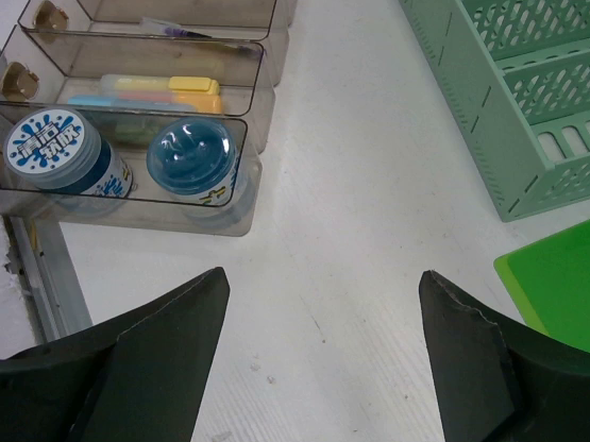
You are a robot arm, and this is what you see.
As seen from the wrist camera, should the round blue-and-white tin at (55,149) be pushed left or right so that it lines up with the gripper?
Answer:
right
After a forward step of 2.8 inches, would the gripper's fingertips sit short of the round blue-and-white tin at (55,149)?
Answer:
yes
